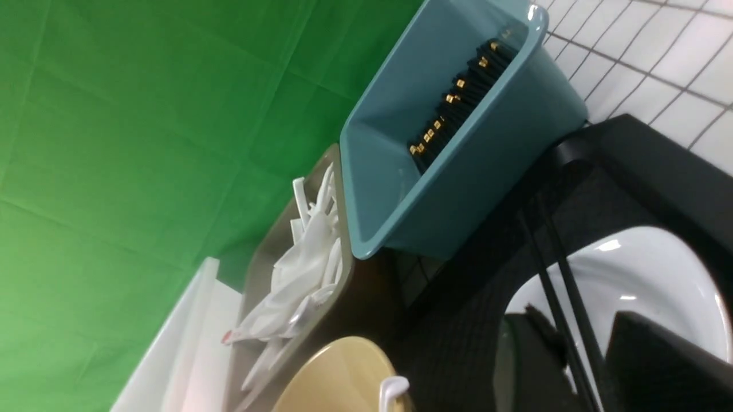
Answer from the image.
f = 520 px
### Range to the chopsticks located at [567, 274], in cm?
The depth is 30.3 centimeters.

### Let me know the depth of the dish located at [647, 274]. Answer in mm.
The dish located at [647, 274] sits about 266 millimeters away.

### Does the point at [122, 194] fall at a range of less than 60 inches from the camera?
yep

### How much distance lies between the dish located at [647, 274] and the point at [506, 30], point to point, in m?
Somewhere around 0.369 meters.

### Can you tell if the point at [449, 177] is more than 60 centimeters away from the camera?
nope

